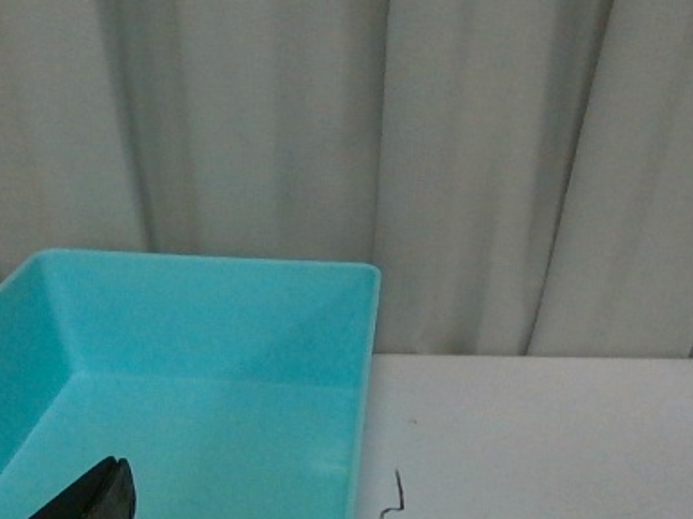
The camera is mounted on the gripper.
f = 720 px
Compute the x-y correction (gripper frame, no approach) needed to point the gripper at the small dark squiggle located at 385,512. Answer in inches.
right: 0.6 inches and down: 10.2 inches
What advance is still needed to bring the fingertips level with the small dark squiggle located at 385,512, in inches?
around 9.6 inches
